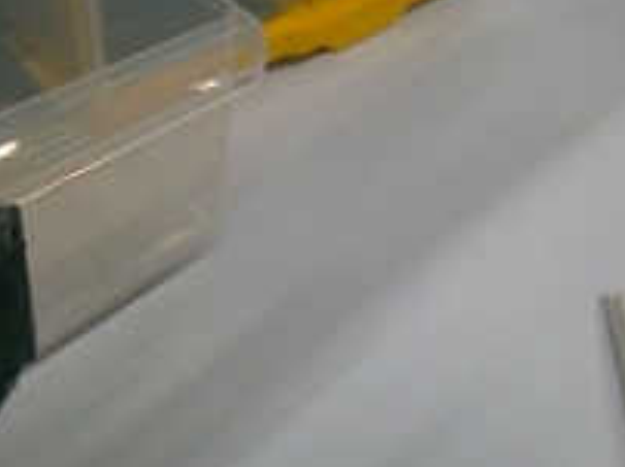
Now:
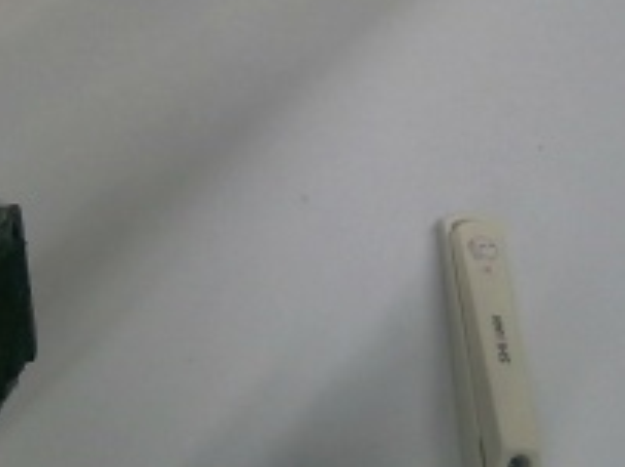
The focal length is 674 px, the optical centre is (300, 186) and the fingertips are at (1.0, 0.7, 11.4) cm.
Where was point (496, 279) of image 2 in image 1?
out of view
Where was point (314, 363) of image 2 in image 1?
[520, 378]
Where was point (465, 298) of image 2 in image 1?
out of view
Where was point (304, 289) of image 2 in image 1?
[509, 329]
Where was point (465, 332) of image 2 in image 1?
out of view
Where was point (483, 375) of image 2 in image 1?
out of view
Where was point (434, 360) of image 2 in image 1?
[610, 385]
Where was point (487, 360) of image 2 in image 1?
out of view
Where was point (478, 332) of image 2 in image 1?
out of view
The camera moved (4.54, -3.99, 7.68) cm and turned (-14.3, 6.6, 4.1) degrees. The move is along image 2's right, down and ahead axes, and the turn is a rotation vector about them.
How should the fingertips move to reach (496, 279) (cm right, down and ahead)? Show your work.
In image 1: out of view, so can't triangulate
Depth by eye ≈ 16.2 cm
Right of the camera = (x − centre x) × depth / focal length = (496 − 300) × 16.2 / 674 = 4.7 cm
Down from the camera = (y − centre y) × depth / focal length = (279 − 186) × 16.2 / 674 = 2.2 cm
From the fingertips = (right, down, depth) − fingertips = (4.7, 2.2, 16.2) − (1.0, 0.7, 11.4) = (3.7, 1.5, 4.8) cm
Between the fingers? no
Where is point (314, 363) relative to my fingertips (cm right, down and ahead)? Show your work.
In image 1: (520, 378)
Lens distortion: small
Corrected for the turn = (520, 378) rotated by (14.3, -6.6, -4.1) degrees = (437, 189)
Parallax in y = 189 − 363 = -174 px
Pixels from centre = 189 − 186 = 3 px
Depth = (focal length × move down − pixels from centre × move ahead) / parallax = (674 × (-3.99) − 3 × 7.68) / (-174) = (-2689.26 − 23.04) / (-174) = -2712.3 / (-174) = 15.6 cm
Right of the camera = (x − centre x) × depth / focal length = (314 − 300) × 15.6 / 674 = 0.3 cm
Down from the camera = (y − centre y) × depth / focal length = (363 − 186) × 15.6 / 674 = 4.1 cm
From the fingertips = (right, down, depth) − fingertips = (0.3, 4.1, 15.6) − (1.0, 0.7, 11.4) = (-0.7, 3.4, 4.2) cm
Between the fingers? no
